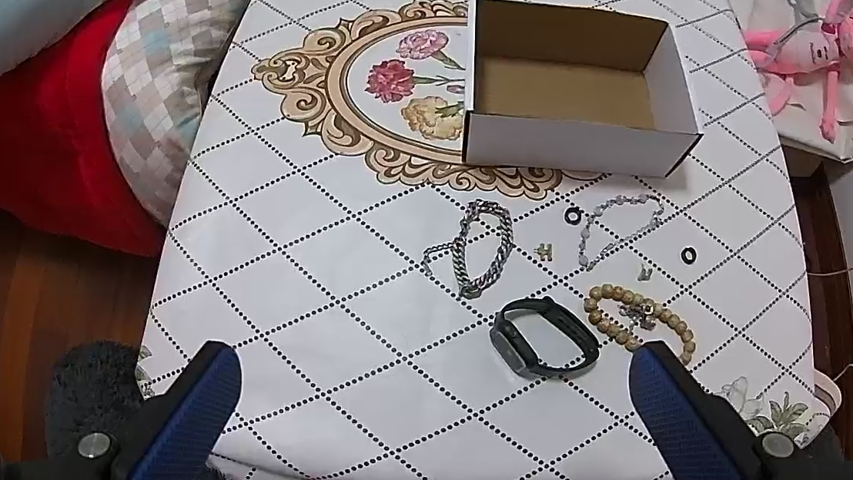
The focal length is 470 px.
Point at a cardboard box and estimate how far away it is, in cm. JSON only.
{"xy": [566, 87], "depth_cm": 39.3}
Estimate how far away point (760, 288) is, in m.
0.319
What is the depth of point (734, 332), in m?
0.306
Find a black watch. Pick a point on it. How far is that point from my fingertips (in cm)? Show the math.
Where the fingertips would meet: at (432, 328), depth ≈ 13.1 cm
Black watch: at (511, 344), depth ≈ 30.2 cm
Ahead = object depth - fingertip depth = 30.2 - 13.1 = 17.1 cm
Right of the fingertips ≈ 5.2 cm
Down from the fingertips ≈ 5.7 cm
Distance = sqrt(ahead^2 + right^2 + down^2) = sqrt(17.1^2 + 5.2^2 + 5.7^2) = 18.8 cm
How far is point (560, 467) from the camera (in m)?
0.275
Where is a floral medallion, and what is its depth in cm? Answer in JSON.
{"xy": [379, 84], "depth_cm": 39.7}
